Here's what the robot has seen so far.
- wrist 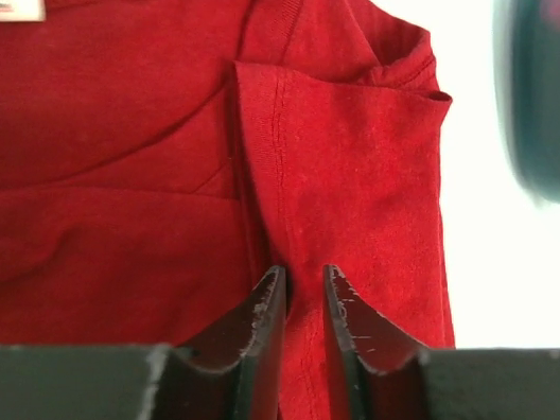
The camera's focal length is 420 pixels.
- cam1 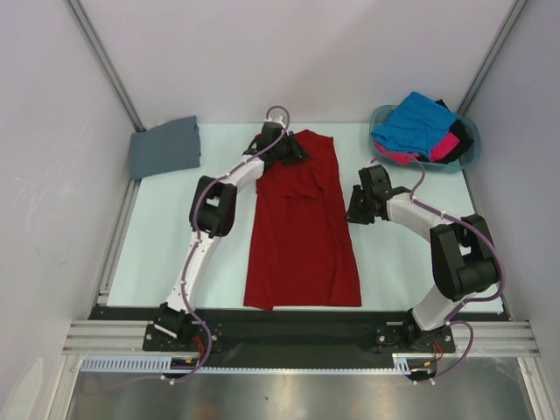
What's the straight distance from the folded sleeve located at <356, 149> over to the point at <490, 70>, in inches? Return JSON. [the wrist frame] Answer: {"result_in": 6.6}
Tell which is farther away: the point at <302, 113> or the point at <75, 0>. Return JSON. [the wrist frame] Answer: {"result": "point at <302, 113>"}
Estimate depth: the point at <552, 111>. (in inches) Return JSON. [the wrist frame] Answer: {"result_in": 11.3}
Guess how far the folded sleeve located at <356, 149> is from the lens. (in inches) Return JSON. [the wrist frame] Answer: {"result_in": 6.9}
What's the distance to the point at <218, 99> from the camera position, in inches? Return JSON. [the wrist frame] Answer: {"result_in": 5.6}
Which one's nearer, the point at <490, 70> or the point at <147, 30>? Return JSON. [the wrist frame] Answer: {"result": "point at <147, 30>"}
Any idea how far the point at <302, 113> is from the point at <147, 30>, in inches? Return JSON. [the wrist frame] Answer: {"result_in": 2.4}
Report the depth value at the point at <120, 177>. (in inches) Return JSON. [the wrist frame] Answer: {"result_in": 4.8}
